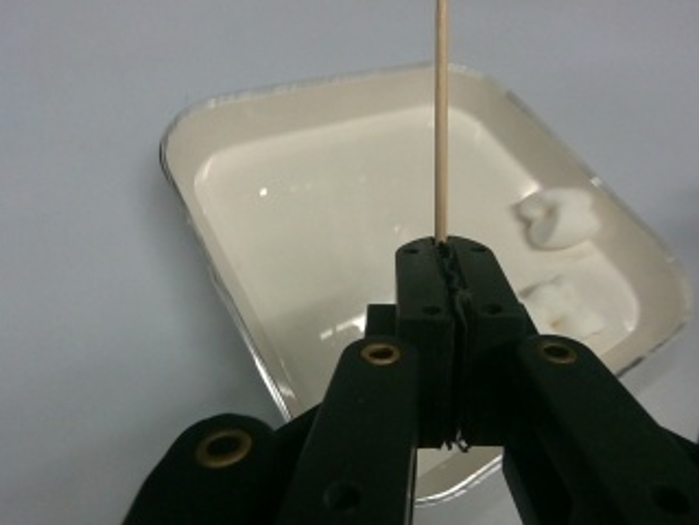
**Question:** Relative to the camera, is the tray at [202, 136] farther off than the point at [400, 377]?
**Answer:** Yes.

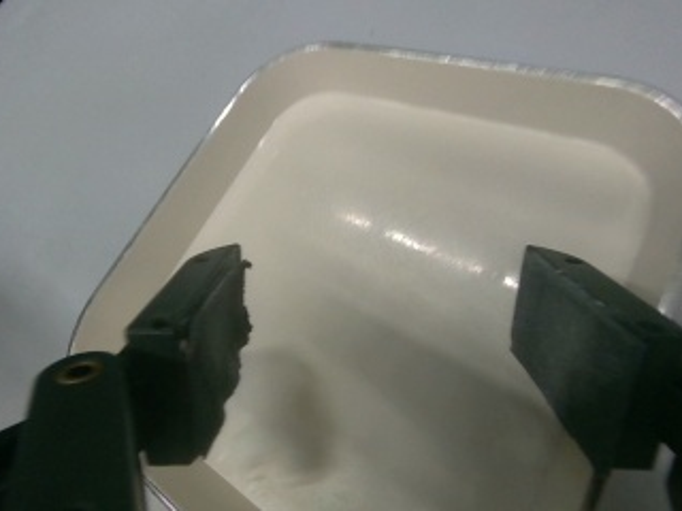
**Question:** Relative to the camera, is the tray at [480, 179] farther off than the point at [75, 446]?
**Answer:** Yes.

